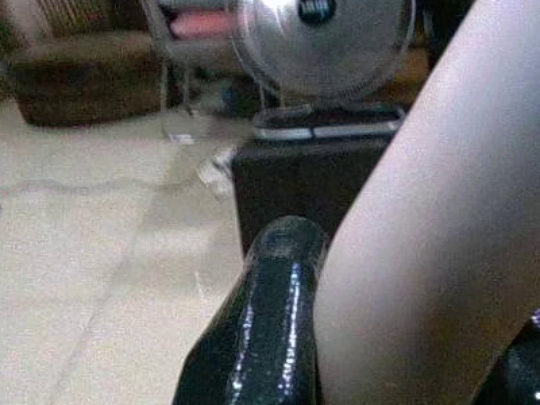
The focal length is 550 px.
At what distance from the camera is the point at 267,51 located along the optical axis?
119.6 centimetres

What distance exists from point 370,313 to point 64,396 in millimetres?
1056

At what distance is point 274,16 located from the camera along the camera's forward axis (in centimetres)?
117.8

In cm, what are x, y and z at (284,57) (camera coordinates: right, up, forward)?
(3.4, 31.7, 119.4)

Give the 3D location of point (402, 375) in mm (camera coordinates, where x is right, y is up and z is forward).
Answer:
(14, -19, 58)

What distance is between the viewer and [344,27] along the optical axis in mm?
1167

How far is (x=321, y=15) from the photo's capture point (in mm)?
1164

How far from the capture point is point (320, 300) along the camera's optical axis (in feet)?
0.209

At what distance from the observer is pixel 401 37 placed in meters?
1.165

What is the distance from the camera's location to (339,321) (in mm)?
60

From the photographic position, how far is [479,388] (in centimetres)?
5.9

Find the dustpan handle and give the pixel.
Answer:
(533, 131)
